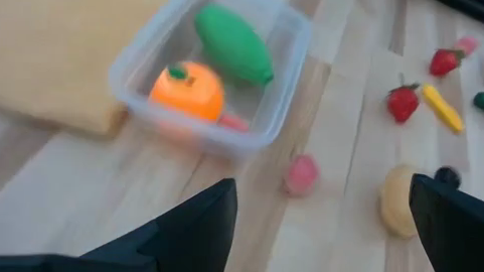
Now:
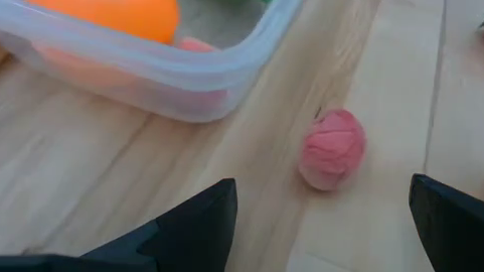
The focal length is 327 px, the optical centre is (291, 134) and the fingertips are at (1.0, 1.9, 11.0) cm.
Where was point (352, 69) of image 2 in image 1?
[311, 125]
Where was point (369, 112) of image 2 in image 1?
[320, 152]
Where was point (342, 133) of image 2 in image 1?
[307, 167]
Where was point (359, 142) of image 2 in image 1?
[315, 171]
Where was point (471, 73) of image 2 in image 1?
[377, 129]
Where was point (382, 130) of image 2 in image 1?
[326, 163]
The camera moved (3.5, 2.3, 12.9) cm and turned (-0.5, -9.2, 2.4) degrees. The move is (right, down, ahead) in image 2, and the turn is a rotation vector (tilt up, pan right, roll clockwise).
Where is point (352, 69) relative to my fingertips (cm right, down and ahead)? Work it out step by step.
Match in image 1: (311, 125)
Lens distortion: small
With the camera's turn undone = (311, 125) rotated by (0.5, 9.2, -2.4) degrees = (364, 120)
Parallax in y = 120 − 69 = 51 px
Pixels from centre = 120 − 134 = -14 px
Depth = (focal length × move down − pixels from centre × move ahead) / parallax = (327 × 2.3 − (-14) × 12.9) / 51 = (752.1 − (-180.6)) / 51 = 932.7 / 51 = 18.3 cm
Right of the camera = (x − centre x) × depth / focal length = (352 − 291) × 18.3 / 327 = 3.4 cm
Down from the camera = (y − centre y) × depth / focal length = (69 − 134) × 18.3 / 327 = -3.6 cm
Offset = (right, down, depth) − fingertips = (3.4, -3.6, 18.3) − (1.0, 1.9, 11.0) = (2.4, -5.5, 7.3) cm
If I closed now, would that point be between the fingertips? no
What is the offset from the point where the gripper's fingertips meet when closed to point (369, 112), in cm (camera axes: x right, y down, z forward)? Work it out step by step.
Match in image 1: (320, 152)
Lens distortion: small
With the camera's turn undone = (320, 152) rotated by (0.5, 9.2, -2.4) degrees = (375, 147)
Parallax in y = 147 − 112 = 35 px
Pixels from centre = 147 − 134 = 13 px
Depth = (focal length × move down − pixels from centre × move ahead) / parallax = (327 × 2.3 − 13 × 12.9) / 35 = (752.1 − 167.7) / 35 = 584.4 / 35 = 16.7 cm
Right of the camera = (x − centre x) × depth / focal length = (369 − 291) × 16.7 / 327 = 4.0 cm
Down from the camera = (y − centre y) × depth / focal length = (112 − 134) × 16.7 / 327 = -1.1 cm
Offset = (right, down, depth) − fingertips = (4.0, -1.1, 16.7) − (1.0, 1.9, 11.0) = (3.0, -3.0, 5.7) cm
If I closed now, would that point be between the fingertips? no
